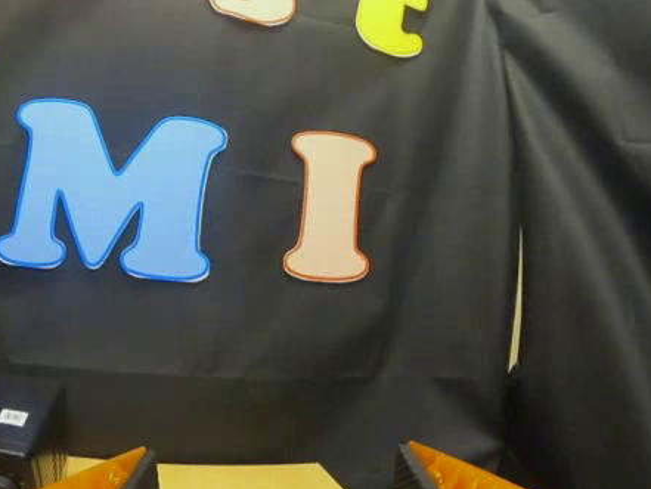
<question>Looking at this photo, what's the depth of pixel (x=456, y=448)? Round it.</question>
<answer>88 cm</answer>
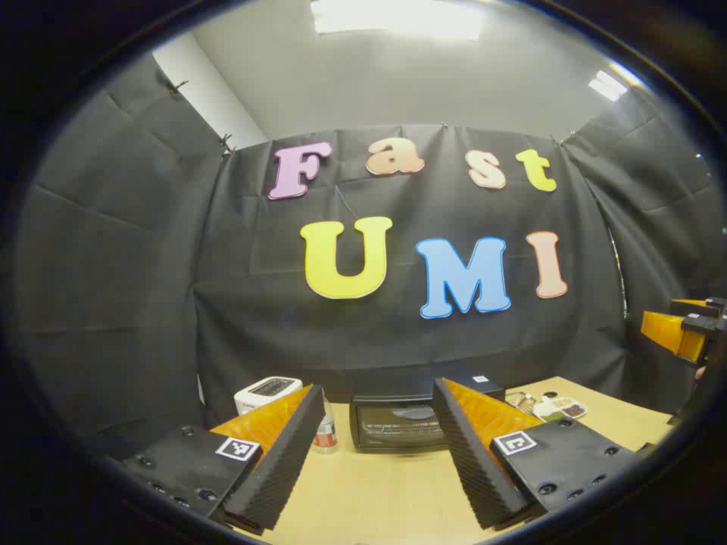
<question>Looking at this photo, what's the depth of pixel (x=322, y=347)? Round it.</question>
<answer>84 cm</answer>
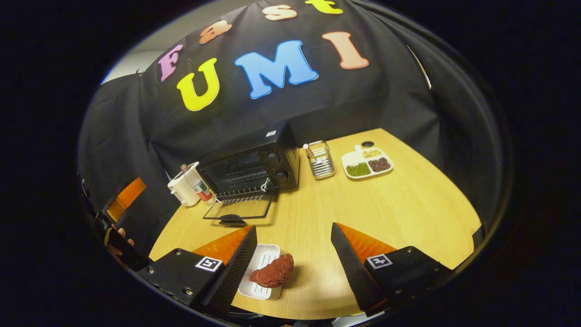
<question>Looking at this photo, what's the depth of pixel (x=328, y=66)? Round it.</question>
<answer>51 cm</answer>
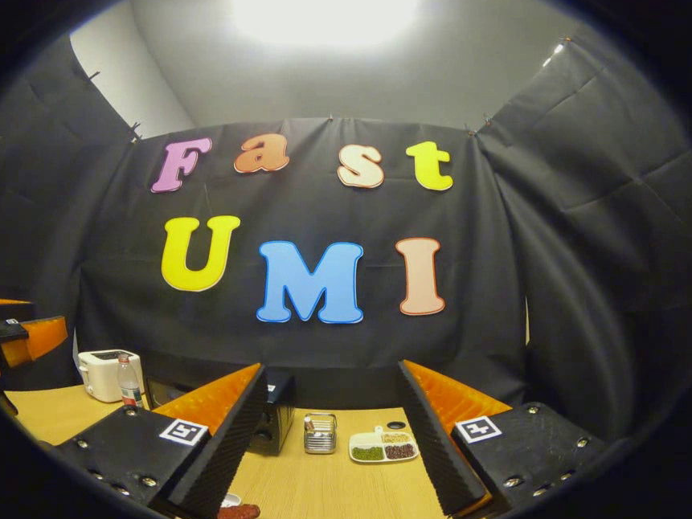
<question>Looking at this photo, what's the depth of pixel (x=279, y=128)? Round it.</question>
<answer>103 cm</answer>
